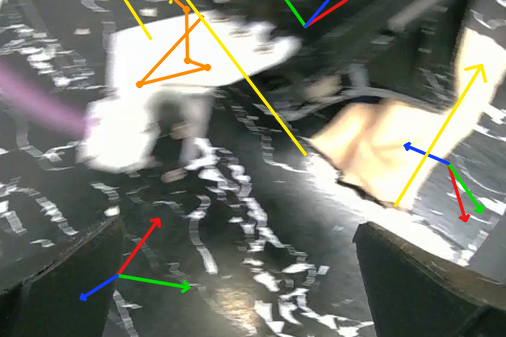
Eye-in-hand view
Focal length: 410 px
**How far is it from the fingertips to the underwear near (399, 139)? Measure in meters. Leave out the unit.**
0.118

